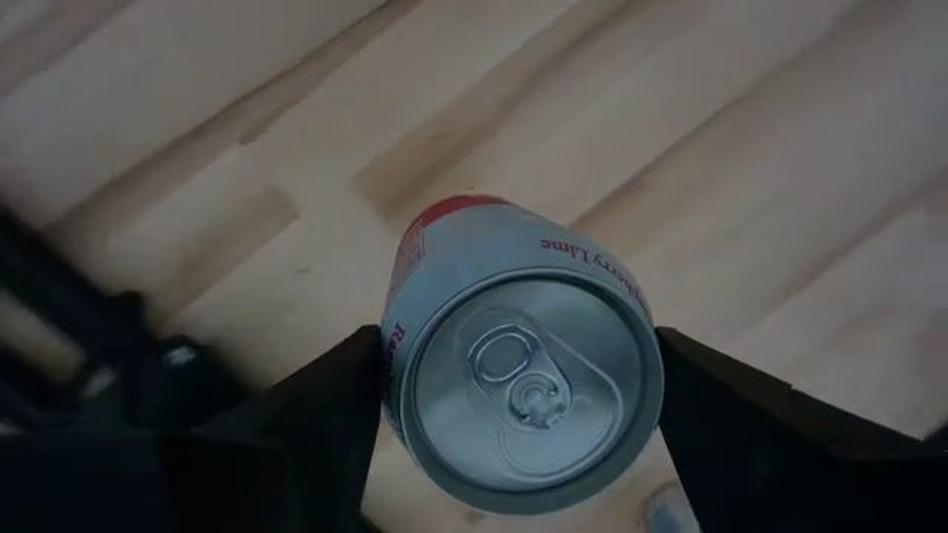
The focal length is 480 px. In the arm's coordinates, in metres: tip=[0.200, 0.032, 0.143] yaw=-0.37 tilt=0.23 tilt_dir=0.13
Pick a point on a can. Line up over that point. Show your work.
Can: pixel (522, 342)
Where the gripper would land: (521, 354)
Error right in the picture ≈ -0.005 m
Error up in the picture ≈ 0.010 m
Picture right, in the arm's axes = (cos(yaw), sin(yaw)) = (cos(-0.37), sin(-0.37)) = (0.932, -0.362)
Picture up, in the arm's axes = (-sin(yaw), cos(yaw)) = (0.362, 0.932)
Move = error right * picture right + error up * picture up = -0.005 * (0.932, -0.362) + 0.010 * (0.362, 0.932) = (-0.001, 0.011) m
New position = tip + move = (0.200, 0.032) + (-0.001, 0.011) = (0.199, 0.043) m
Distance to move = sqrt((-0.001)^2 + 0.011^2) = 0.011 m
Lined up before moving (within 0.02 m)? 0.011 < 0.02, so yes
